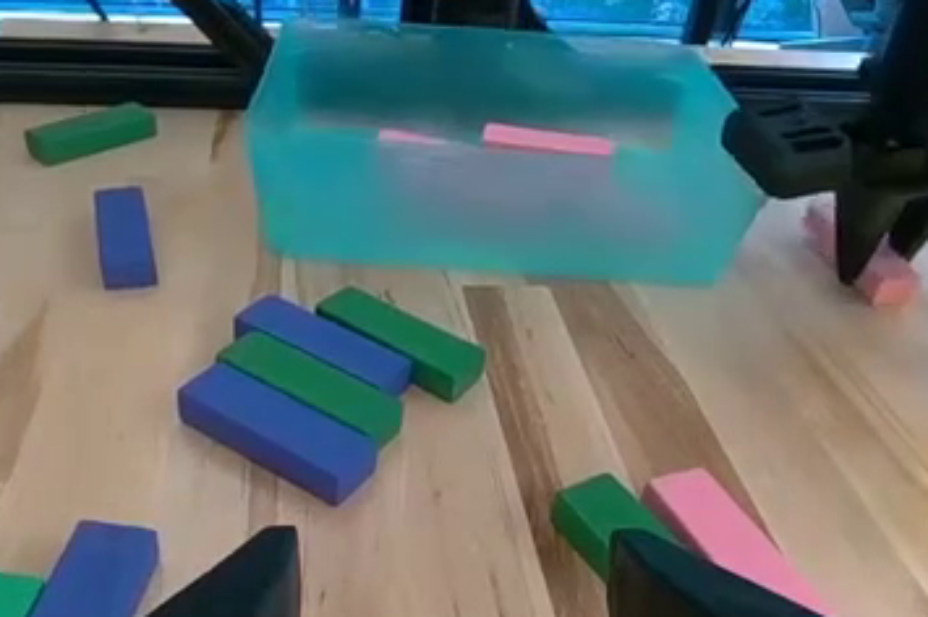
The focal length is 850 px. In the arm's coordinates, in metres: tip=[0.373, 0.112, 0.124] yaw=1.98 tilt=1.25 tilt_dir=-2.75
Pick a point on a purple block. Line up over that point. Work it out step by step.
Purple block: pixel (108, 560)
Going straight down, the gripper lands: below the picture
Error right in the picture ≈ -0.092 m
Error up in the picture ≈ 0.098 m
Picture right, in the arm's axes = (cos(yaw), sin(yaw)) = (cos(1.98), sin(1.98)) = (-0.398, 0.917)
Picture up, in the arm's axes = (-sin(yaw), cos(yaw)) = (-0.917, -0.398)
Move = error right · picture right + error up · picture up = -0.092 · (-0.398, 0.917) + 0.098 · (-0.917, -0.398) = (-0.053, -0.123) m
Goal = tip + move = (0.373, 0.112) + (-0.053, -0.123) = (0.320, -0.011) m
Length of the move = √((-0.053)² + (-0.123)²) = 0.134 m
Lined up before the move (within 0.02 m)? 0.134 ≥ 0.02, so no
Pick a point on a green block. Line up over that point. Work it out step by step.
Green block: pixel (445, 359)
Going straight down, the gripper lands: below the picture
Error right in the picture ≈ 0.015 m
Error up in the picture ≈ 0.211 m
Picture right, in the arm's axes = (cos(yaw), sin(yaw)) = (cos(1.98), sin(1.98)) = (-0.398, 0.917)
Picture up, in the arm's axes = (-sin(yaw), cos(yaw)) = (-0.917, -0.398)
Move = error right · picture right + error up · picture up = 0.015 · (-0.398, 0.917) + 0.211 · (-0.917, -0.398) = (-0.199, -0.070) m
Goal = tip + move = (0.373, 0.112) + (-0.199, -0.070) = (0.174, 0.042) m
Length of the move = √((-0.199)² + (-0.070)²) = 0.211 m
Lined up before the move (within 0.02 m)? 0.211 ≥ 0.02, so no
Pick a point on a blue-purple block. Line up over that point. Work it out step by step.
Blue-purple block: pixel (288, 322)
Going straight down, the gripper lands: below the picture
Error right in the picture ≈ -0.050 m
Error up in the picture ≈ 0.228 m
Picture right, in the arm's axes = (cos(yaw), sin(yaw)) = (cos(1.98), sin(1.98)) = (-0.398, 0.917)
Picture up, in the arm's axes = (-sin(yaw), cos(yaw)) = (-0.917, -0.398)
Move = error right · picture right + error up · picture up = -0.050 · (-0.398, 0.917) + 0.228 · (-0.917, -0.398) = (-0.189, -0.137) m
Goal = tip + move = (0.373, 0.112) + (-0.189, -0.137) = (0.184, -0.025) m
Length of the move = √((-0.189)² + (-0.137)²) = 0.233 m
Lined up before the move (within 0.02 m)? 0.233 ≥ 0.02, so no
